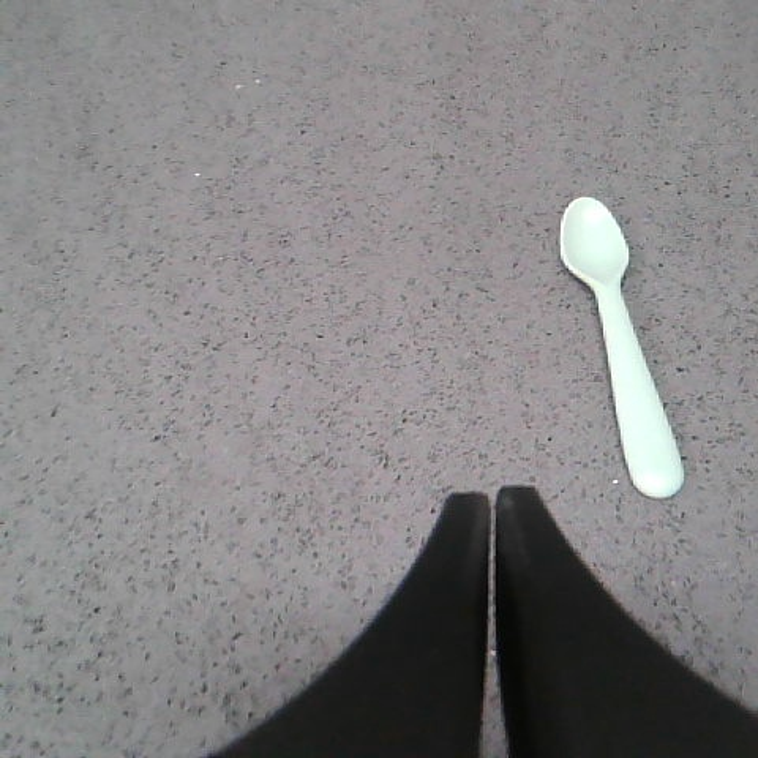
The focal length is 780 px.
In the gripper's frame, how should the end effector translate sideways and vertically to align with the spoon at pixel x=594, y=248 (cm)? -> To line the gripper up with the spoon at pixel x=594, y=248 in its own frame, it should move 5.8 centimetres to the right and 2.6 centimetres down.
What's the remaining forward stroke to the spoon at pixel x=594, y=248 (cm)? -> Roughly 27.5 centimetres.
